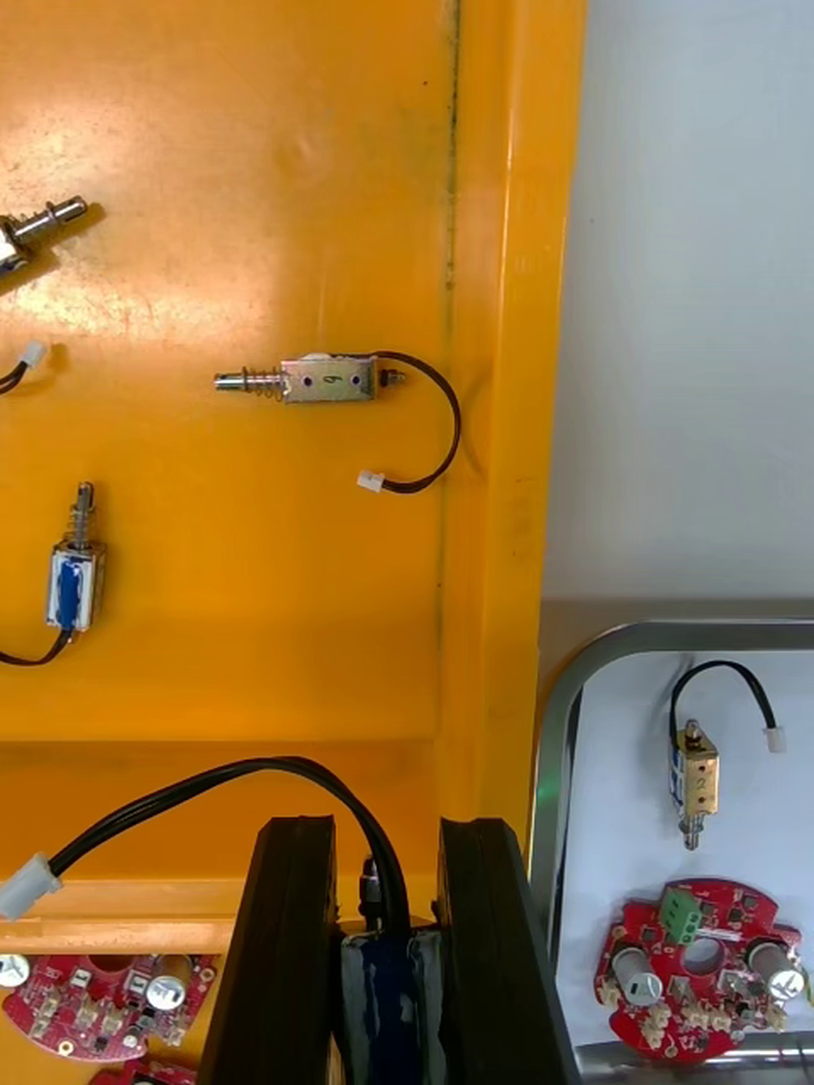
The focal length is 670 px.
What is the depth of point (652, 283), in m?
0.224
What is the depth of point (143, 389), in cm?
22.7
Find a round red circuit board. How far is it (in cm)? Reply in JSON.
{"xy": [691, 1014], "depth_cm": 29.5}
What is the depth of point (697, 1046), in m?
0.304
